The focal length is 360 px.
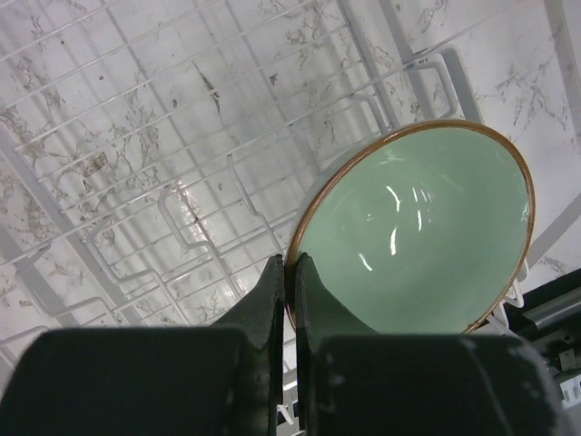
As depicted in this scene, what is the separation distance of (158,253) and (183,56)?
17.2 centimetres

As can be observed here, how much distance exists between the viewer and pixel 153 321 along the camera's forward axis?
34.2 cm

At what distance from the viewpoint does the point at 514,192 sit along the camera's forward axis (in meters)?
0.16

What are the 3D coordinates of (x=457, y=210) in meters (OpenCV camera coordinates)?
(0.080, -0.004, 0.176)

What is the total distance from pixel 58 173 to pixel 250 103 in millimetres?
173

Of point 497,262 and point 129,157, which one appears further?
point 129,157

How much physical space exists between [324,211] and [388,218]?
3.8 cm

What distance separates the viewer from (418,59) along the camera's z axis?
12.04 inches

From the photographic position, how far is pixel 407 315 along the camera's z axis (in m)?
0.18

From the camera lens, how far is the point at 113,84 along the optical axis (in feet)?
0.94

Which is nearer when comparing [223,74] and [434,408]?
[434,408]

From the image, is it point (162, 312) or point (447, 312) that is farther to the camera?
point (162, 312)

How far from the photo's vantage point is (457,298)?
7.16 inches

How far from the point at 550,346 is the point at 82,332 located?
47.8 cm

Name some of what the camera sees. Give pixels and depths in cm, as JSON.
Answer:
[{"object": "bowl", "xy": [427, 236], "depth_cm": 18.3}]

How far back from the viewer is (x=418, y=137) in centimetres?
15.1

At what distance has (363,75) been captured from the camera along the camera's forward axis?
30.5 cm

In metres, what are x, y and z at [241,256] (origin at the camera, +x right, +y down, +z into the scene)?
(-0.050, 0.035, 0.334)
